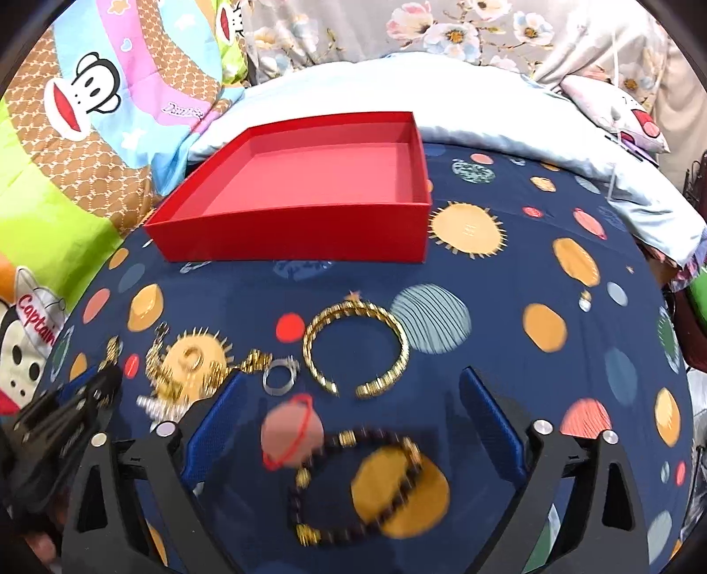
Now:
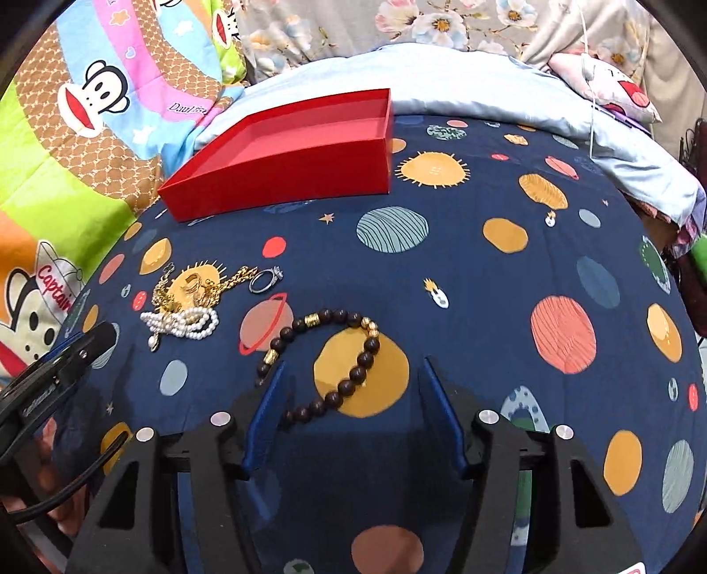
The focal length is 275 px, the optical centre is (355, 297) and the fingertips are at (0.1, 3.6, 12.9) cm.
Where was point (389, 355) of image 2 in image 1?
[430, 478]
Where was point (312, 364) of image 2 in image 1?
[349, 486]
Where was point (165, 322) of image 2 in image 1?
[168, 416]
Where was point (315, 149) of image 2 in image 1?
[343, 207]
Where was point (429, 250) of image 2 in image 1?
[471, 350]
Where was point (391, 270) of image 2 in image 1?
[432, 377]
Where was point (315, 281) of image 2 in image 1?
[344, 384]
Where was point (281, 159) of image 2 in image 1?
[298, 212]
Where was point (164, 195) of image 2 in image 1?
[155, 230]
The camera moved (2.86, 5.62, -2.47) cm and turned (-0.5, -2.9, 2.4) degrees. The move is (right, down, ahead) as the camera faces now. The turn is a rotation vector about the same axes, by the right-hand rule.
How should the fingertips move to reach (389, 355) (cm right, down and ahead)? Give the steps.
Match in image 1: (430, 478)
Lens distortion: too large to triangulate
Depth by eye ≈ 13.1 cm
Right of the camera = (x − centre x) × depth / focal length = (389 − 355) × 13.1 / 275 = 1.6 cm
Down from the camera = (y − centre y) × depth / focal length = (355 − 297) × 13.1 / 275 = 2.8 cm
Offset = (right, down, depth) − fingertips = (1.6, 2.8, 13.1) − (0.1, 3.6, 12.9) = (1.5, -0.8, 0.2) cm
Is that point where the fingertips would close? yes
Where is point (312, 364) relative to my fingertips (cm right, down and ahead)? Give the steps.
Match in image 1: (349, 486)
Lens distortion: too large to triangulate
Depth by eye ≈ 13.5 cm
Right of the camera = (x − centre x) × depth / focal length = (312 − 355) × 13.5 / 275 = -2.1 cm
Down from the camera = (y − centre y) × depth / focal length = (364 − 297) × 13.5 / 275 = 3.3 cm
Offset = (right, down, depth) − fingertips = (-2.1, 3.3, 13.5) − (0.1, 3.6, 12.9) = (-2.2, -0.3, 0.6) cm
Is that point where the fingertips would close? maybe
